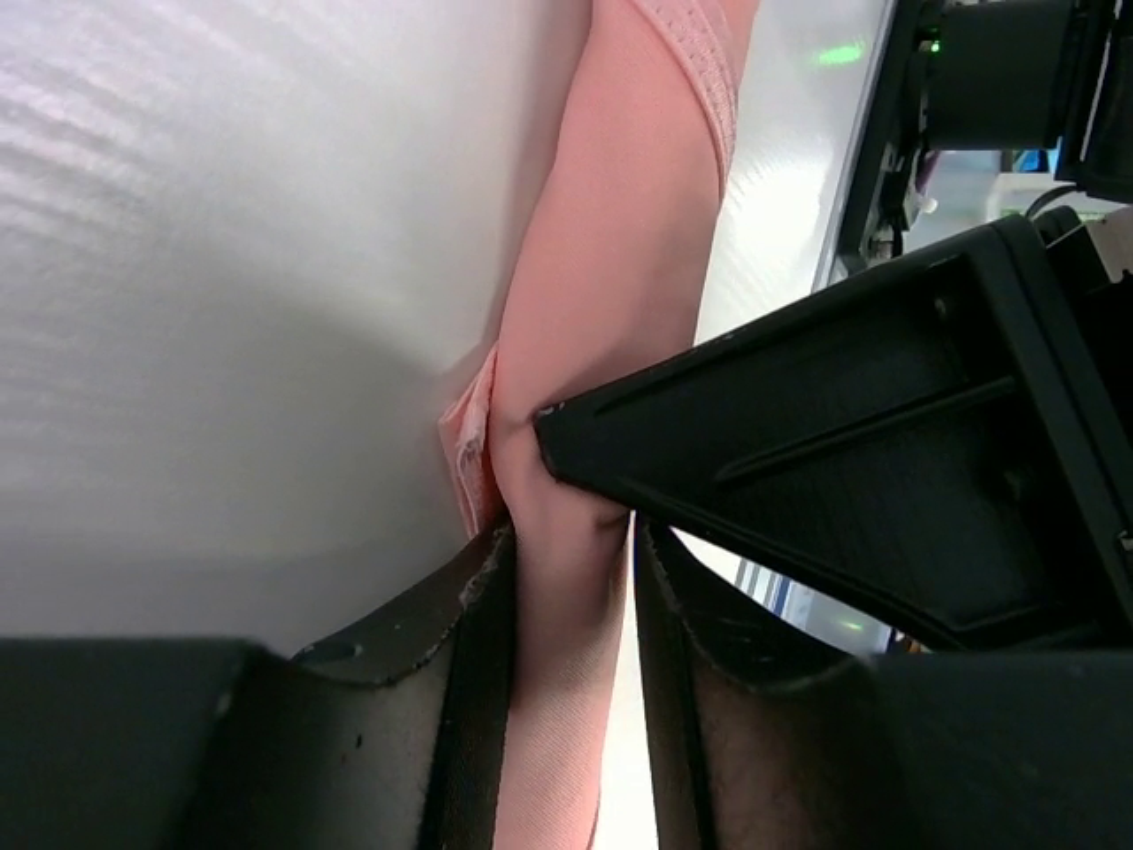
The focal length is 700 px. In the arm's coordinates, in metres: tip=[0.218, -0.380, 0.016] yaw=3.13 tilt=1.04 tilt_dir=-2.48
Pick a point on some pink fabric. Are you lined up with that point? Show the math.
Pink fabric: pixel (604, 296)
Going straight down, the gripper lands at: (568, 515)
Offset right in the picture ≈ 0.004 m
Offset up in the picture ≈ 0.046 m
Picture right, in the arm's axes = (cos(yaw), sin(yaw)) = (cos(3.13), sin(3.13)) = (-1.000, 0.012)
Picture up, in the arm's axes = (-sin(yaw), cos(yaw)) = (-0.012, -1.000)
Move = offset right × picture right + offset up × picture up = 0.004 × (-1.000, 0.012) + 0.046 × (-0.012, -1.000) = (-0.005, -0.046) m
New position = tip + move = (0.218, -0.380) + (-0.005, -0.046) = (0.213, -0.426) m
Length of the move = √((-0.005)² + (-0.046)²) = 0.046 m
Lined up (within 0.02 m)? 0.046 ≥ 0.02, so no
